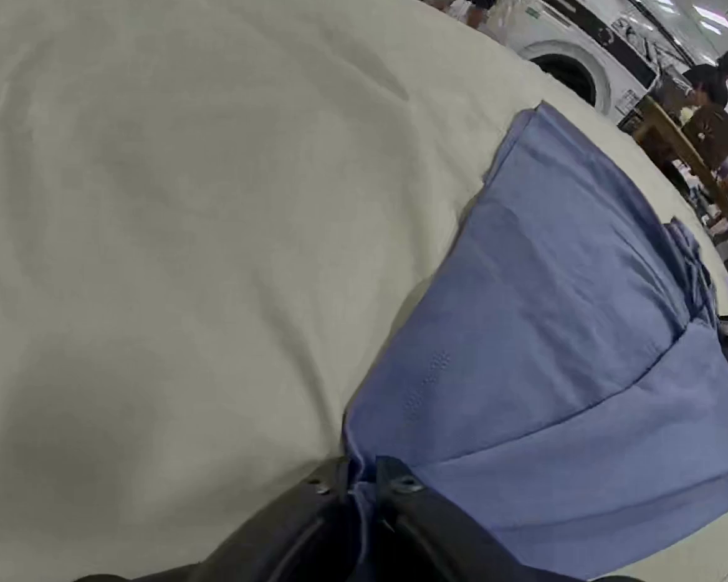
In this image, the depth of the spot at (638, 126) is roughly 1.12 meters.
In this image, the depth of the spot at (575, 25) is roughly 0.87 meters.
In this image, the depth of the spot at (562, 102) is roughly 0.55 meters.
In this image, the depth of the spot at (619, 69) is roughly 0.93 meters.
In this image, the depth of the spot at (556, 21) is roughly 0.89 meters.
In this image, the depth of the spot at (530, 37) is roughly 0.97 meters.
